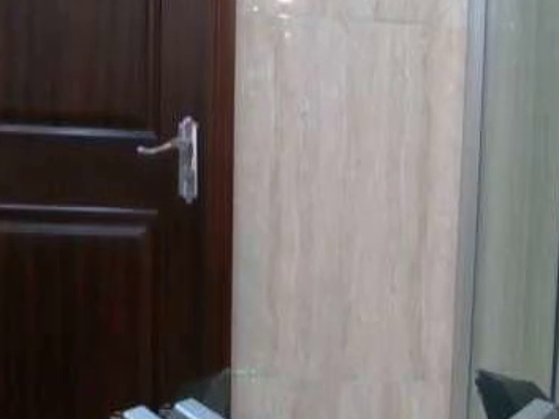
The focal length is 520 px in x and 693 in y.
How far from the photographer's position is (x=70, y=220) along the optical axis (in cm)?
121.4

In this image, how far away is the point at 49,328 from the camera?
122.6cm

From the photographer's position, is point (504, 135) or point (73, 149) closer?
point (504, 135)

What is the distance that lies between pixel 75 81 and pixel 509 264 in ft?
3.272

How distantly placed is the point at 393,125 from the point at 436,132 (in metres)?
0.096

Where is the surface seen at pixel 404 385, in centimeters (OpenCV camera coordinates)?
(28.1, 29.3, 110.8)

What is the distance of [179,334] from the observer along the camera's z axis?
121.7cm

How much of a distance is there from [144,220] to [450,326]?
0.719m

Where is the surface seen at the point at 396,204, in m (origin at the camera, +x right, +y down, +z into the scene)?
(0.260, -0.009, 1.098)

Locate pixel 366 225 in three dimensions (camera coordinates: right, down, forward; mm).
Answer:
(194, 25, 1100)

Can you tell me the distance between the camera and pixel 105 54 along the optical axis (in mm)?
1198

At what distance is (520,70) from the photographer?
98.7 centimetres

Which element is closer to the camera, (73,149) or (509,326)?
(509,326)

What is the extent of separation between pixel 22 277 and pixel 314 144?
70.9 cm

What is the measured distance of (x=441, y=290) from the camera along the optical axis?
1101 millimetres

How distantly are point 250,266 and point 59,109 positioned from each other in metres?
0.518

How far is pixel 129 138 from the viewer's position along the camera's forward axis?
3.946 feet

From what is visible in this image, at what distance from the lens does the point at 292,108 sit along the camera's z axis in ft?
3.592

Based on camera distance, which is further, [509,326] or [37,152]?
[37,152]

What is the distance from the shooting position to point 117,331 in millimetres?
1222

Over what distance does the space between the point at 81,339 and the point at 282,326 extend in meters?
0.481
